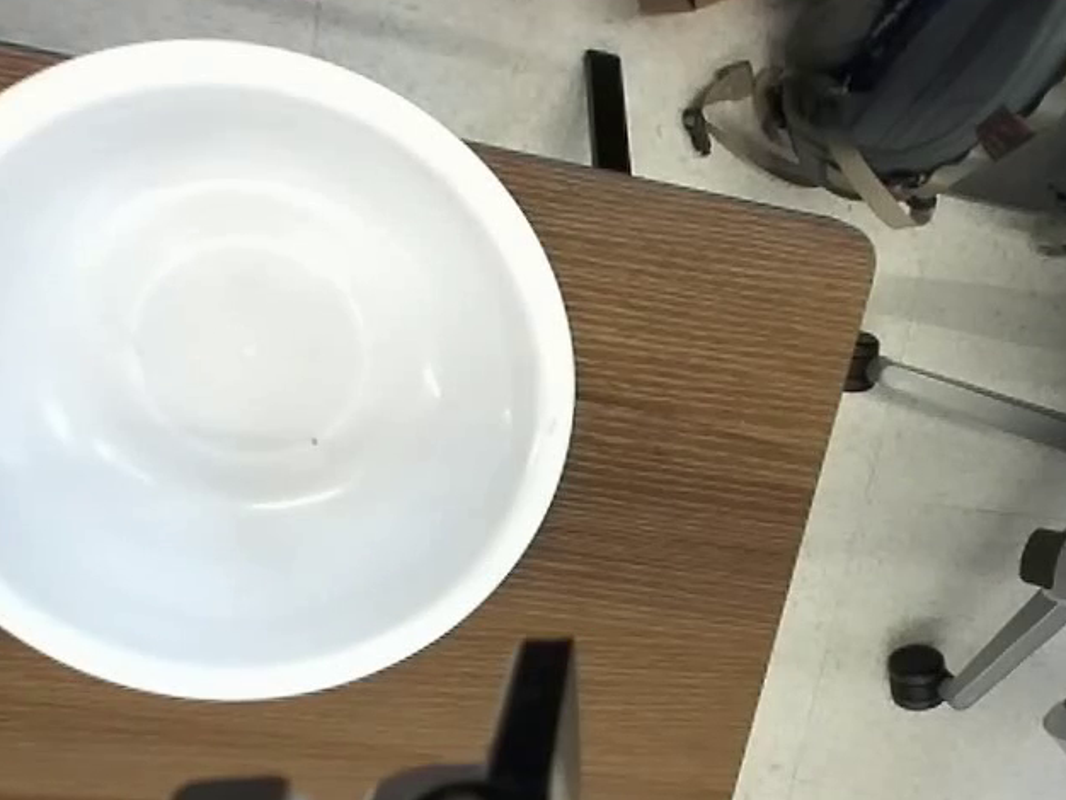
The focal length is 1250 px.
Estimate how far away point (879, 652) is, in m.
1.35
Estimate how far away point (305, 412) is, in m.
0.45
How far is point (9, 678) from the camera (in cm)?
46.8
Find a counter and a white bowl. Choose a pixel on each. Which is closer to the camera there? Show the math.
Counter: at (704, 431), depth ≈ 49.6 cm
White bowl: at (217, 353), depth ≈ 43.9 cm
Compare the depths: 43.9 < 49.6
Closer to the camera: white bowl
